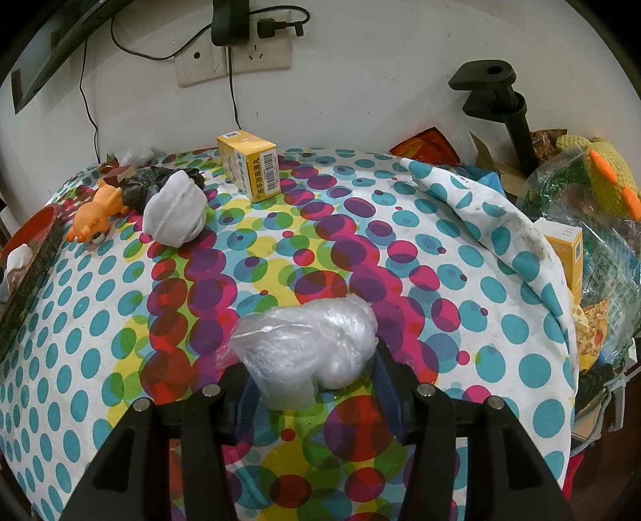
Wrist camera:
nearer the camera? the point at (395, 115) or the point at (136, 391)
the point at (136, 391)

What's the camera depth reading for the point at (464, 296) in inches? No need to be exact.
6 inches

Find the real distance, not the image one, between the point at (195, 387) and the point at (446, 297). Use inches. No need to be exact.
6 inches

